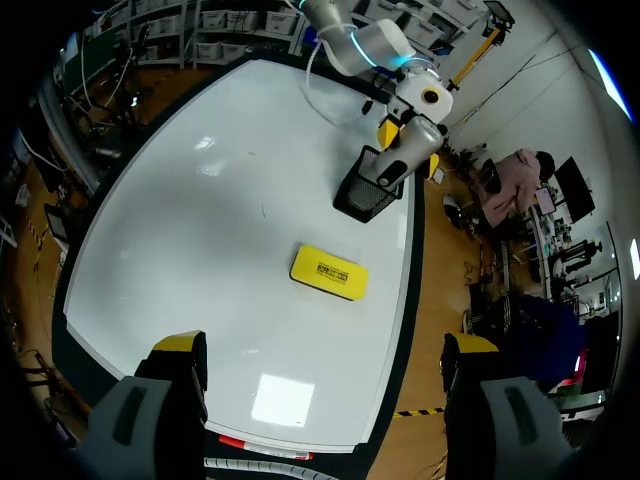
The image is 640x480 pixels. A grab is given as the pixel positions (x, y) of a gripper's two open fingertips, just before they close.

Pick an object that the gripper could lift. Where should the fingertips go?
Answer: [[321, 299], [335, 254]]

